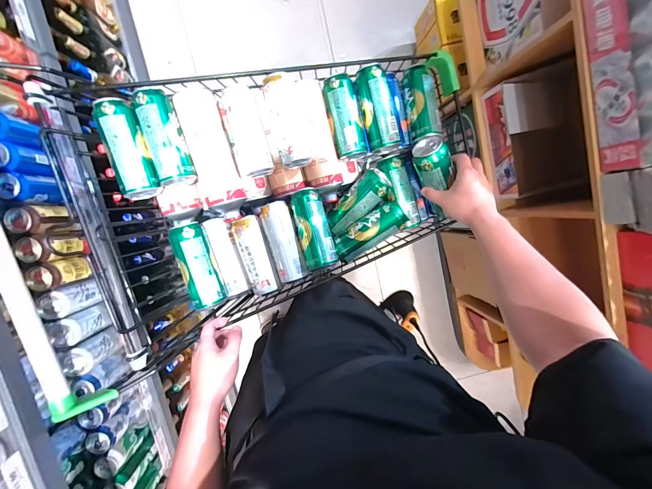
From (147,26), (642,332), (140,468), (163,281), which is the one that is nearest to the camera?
(642,332)

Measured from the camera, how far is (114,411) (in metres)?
0.733

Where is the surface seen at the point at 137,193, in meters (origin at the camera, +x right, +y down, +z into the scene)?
(-0.341, -0.091, 0.525)

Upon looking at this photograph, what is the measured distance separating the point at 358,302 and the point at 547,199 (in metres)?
0.809

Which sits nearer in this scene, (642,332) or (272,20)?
(642,332)

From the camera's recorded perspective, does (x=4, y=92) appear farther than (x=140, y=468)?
No

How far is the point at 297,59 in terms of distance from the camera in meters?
1.349

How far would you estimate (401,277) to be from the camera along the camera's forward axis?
1.455 m

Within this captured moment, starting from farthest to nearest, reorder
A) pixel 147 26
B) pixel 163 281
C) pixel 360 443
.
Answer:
pixel 147 26 → pixel 163 281 → pixel 360 443

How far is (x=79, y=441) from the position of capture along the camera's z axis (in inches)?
27.90

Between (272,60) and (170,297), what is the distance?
113.1cm

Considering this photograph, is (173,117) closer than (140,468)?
Yes

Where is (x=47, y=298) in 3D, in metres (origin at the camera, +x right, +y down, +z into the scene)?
(-0.635, 0.123, 0.663)

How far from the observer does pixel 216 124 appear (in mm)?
569

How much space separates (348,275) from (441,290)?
480 millimetres

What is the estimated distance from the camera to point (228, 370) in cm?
45.6

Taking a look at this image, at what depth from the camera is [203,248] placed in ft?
1.829

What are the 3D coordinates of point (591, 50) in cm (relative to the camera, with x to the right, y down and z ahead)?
(51.0, -37.2, 55.7)

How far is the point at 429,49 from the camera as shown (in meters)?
1.163

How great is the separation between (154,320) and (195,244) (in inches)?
24.84

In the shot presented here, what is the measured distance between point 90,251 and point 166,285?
325mm

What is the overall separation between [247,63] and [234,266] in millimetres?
1144

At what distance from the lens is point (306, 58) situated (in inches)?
52.72
